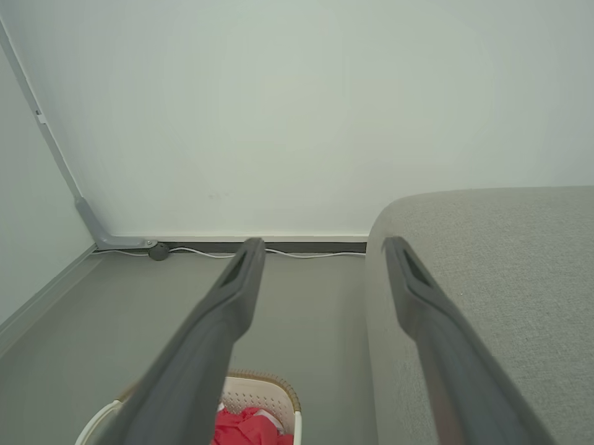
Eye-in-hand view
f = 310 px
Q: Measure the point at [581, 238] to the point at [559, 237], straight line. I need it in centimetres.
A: about 2.4 centimetres
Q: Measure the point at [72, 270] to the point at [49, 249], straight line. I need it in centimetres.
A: about 10.3 centimetres
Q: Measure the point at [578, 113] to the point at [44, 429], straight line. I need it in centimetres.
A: about 129.6 centimetres
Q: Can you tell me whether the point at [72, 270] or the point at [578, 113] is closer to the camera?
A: the point at [578, 113]
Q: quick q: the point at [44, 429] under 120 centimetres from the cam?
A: yep
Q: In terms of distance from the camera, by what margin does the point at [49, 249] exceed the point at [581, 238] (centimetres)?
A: about 51.8 centimetres
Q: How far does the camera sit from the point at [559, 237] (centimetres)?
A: about 36.1 centimetres
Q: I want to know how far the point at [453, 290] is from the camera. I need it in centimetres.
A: about 33.2 centimetres
